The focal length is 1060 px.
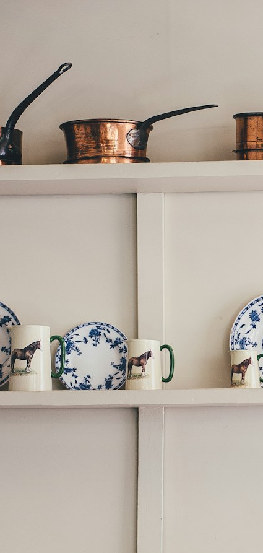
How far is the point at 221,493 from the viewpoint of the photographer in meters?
2.56

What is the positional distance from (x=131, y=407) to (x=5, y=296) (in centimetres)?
42

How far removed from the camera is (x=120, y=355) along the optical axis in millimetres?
2605

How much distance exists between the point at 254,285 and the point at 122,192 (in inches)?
15.6

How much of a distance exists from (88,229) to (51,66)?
17.1 inches

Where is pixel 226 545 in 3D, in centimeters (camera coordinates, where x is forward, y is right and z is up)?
(253, 23, -65)

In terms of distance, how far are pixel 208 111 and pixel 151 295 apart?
49 centimetres

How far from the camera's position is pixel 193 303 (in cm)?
263

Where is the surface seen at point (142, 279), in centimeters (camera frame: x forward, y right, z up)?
(261, 3, -1)

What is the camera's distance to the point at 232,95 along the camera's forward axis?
2721 mm

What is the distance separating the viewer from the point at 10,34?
2785 mm

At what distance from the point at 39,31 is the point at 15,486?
115 cm

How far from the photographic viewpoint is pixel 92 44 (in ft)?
9.06

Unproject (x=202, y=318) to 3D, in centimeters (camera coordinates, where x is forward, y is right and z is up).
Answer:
(262, 18, -10)

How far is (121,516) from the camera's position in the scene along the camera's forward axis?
2.55 meters

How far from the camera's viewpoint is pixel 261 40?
108 inches

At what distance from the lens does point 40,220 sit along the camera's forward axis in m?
2.67

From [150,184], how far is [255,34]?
505mm
